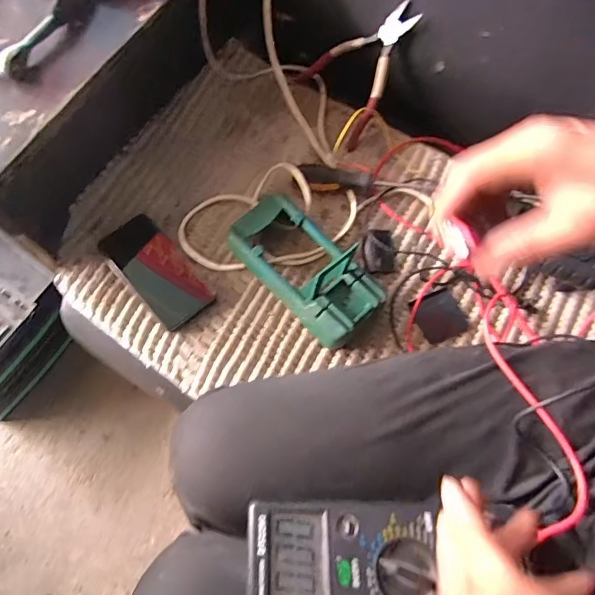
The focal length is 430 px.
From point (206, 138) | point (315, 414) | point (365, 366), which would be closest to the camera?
point (315, 414)

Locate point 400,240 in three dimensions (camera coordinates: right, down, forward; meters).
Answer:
(0.133, -0.075, 0.601)

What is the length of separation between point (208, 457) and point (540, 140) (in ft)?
1.040

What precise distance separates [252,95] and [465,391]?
521 mm

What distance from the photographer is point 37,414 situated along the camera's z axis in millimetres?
822

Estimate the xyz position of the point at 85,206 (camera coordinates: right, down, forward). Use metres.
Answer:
(-0.302, -0.129, 0.591)

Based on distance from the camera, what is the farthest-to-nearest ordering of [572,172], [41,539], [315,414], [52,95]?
[41,539]
[52,95]
[315,414]
[572,172]

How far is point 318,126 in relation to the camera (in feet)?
2.119

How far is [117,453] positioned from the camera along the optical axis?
82.1cm

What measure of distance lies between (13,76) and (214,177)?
0.267 m

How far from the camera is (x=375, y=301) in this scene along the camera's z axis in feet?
1.685

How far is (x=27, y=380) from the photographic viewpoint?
0.782m

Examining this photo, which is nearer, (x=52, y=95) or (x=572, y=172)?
(x=572, y=172)

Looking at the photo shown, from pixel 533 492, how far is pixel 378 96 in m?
0.493

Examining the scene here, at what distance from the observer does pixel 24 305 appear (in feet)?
2.363

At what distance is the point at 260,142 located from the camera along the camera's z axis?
64.4cm

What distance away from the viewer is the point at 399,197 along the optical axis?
62.7cm

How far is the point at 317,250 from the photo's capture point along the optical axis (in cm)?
57.8

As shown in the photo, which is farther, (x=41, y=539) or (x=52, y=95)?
(x=41, y=539)

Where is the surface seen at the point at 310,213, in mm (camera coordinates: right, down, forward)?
(15, -114, 601)

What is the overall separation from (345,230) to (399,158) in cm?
15.0

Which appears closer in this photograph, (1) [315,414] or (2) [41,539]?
(1) [315,414]

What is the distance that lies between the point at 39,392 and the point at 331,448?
745 mm
